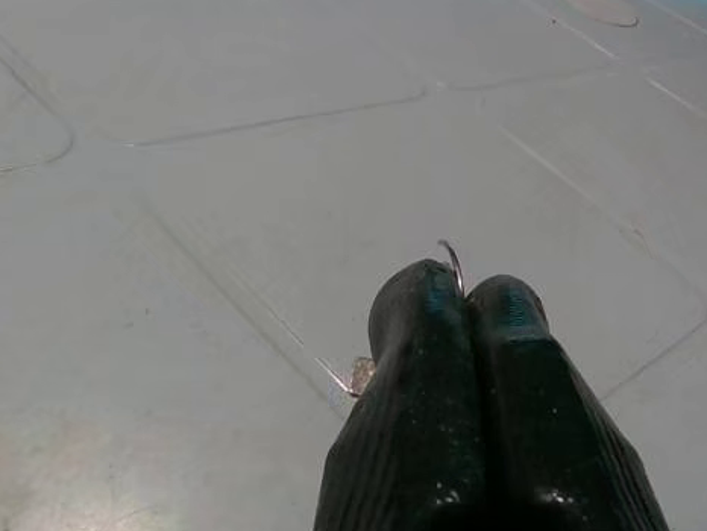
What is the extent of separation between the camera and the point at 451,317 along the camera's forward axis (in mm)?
81

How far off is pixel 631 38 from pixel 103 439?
0.974 feet

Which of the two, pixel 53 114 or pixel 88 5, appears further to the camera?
pixel 88 5

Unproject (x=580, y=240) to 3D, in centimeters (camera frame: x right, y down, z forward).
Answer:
(6.3, -0.7, 16.6)

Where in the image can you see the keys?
(454,281)

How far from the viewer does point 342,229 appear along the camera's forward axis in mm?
145

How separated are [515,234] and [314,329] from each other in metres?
0.066

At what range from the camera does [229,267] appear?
0.423ft

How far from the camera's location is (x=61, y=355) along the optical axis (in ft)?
0.352

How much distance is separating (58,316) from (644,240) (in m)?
0.152

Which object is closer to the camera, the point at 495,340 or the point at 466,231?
the point at 495,340

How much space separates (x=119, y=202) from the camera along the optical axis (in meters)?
0.134

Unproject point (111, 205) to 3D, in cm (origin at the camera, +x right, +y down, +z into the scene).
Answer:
(-5.1, -1.2, 13.3)

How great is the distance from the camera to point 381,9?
23.7 centimetres

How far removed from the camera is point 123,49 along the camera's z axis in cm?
17.4

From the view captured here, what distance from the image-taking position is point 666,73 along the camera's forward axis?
27.3 cm

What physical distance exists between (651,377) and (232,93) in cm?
13.1

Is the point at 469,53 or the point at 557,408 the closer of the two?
the point at 557,408
